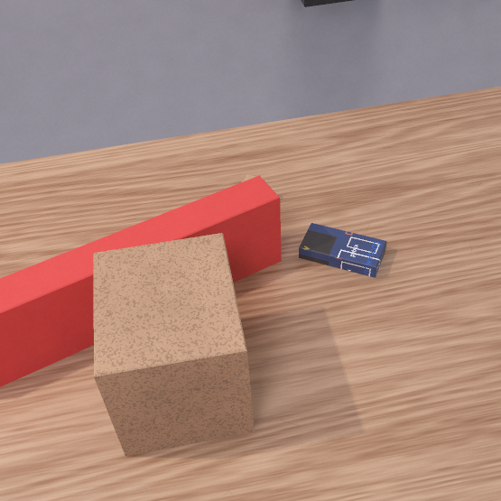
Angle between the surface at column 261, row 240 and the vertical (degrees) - 0°
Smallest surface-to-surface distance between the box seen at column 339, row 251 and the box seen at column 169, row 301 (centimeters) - 7.8 centimetres
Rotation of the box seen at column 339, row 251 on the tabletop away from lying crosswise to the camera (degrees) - 23°
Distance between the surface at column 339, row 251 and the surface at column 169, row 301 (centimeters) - 17.4 centimetres
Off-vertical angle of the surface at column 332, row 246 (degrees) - 90°
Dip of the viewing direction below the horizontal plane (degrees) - 46°
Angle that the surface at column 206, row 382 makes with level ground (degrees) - 90°
